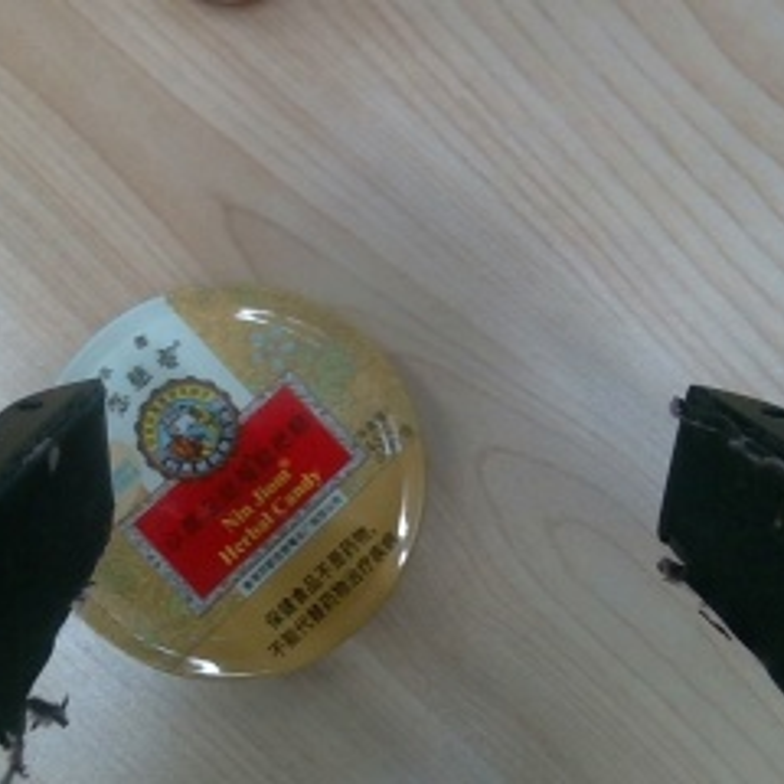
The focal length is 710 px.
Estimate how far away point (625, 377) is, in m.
0.157
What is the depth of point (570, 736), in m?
0.149
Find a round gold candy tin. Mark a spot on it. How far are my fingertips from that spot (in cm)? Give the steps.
Where the fingertips would meet: at (371, 432), depth: about 11.2 cm
Round gold candy tin: at (266, 439), depth: about 12.6 cm
Forward = object depth - fingertip depth = 12.6 - 11.2 = 1.4 cm
Right of the fingertips: about -1.8 cm
Down from the fingertips: about 0.2 cm
Total distance = sqrt(forward^2 + right^2 + down^2) = sqrt(1.4^2 + (-1.8)^2 + 0.2^2) = 2.3 cm
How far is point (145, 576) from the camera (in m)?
0.122
